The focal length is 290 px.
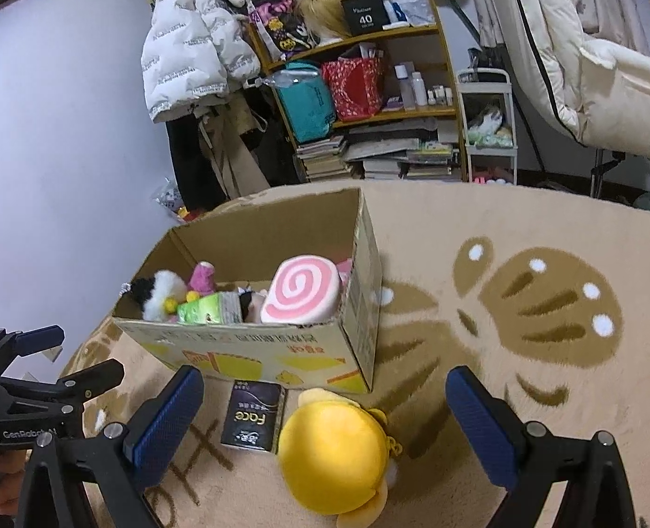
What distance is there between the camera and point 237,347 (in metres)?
0.196

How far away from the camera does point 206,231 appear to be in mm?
321

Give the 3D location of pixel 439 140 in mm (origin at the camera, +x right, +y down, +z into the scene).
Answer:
(446, -492, 1008)

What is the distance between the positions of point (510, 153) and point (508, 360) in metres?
0.905

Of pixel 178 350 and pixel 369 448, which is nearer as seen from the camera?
pixel 369 448

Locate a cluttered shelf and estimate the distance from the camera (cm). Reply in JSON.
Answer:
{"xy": [373, 91], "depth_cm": 93.5}

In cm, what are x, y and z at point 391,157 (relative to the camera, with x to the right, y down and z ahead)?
(26.3, -43.0, 108.5)

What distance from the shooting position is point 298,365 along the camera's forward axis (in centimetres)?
20.0

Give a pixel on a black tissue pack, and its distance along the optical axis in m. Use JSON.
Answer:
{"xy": [253, 417], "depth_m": 0.213}

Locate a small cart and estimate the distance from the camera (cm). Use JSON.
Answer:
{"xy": [485, 124], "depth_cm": 83.6}

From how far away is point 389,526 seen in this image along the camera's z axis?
132mm

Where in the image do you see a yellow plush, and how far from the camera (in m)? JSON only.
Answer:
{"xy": [335, 452], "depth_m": 0.159}

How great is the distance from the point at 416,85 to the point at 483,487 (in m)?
1.167

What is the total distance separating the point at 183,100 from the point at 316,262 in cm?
88.7

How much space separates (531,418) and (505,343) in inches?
2.84

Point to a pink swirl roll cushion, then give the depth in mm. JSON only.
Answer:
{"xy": [300, 293], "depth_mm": 202}

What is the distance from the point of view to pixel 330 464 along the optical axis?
0.506ft

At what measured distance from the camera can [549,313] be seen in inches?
8.33

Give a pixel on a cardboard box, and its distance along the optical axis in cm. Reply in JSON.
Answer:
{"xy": [251, 344], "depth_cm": 18.9}

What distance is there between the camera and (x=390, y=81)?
3.219ft

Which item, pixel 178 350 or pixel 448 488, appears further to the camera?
pixel 178 350

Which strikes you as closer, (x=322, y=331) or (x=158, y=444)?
(x=158, y=444)

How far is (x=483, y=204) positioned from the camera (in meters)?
0.379
